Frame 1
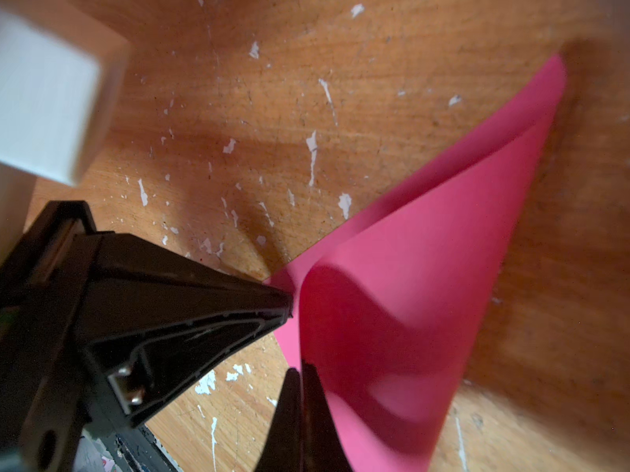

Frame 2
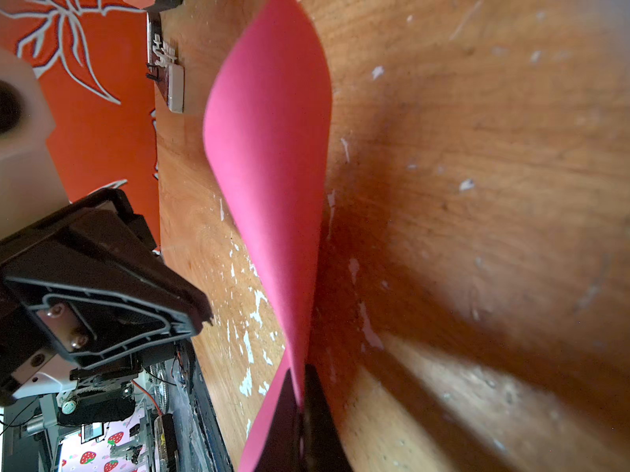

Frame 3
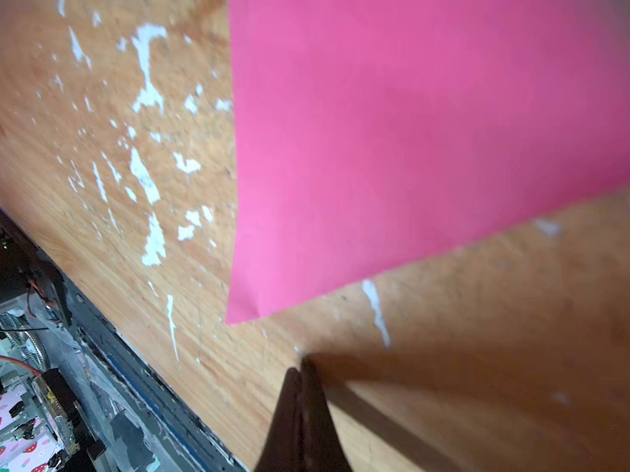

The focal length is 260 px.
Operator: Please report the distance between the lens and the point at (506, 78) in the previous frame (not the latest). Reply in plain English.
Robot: The depth is 6.2 cm.
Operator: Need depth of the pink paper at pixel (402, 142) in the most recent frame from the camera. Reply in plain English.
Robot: Somewhere near 5.6 cm.
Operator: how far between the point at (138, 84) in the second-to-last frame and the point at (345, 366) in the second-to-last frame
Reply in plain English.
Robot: I'd say 71.6 cm.
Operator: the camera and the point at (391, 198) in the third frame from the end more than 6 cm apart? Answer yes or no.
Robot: Yes
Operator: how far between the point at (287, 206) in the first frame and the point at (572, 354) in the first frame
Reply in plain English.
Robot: Best guess: 10.9 cm.
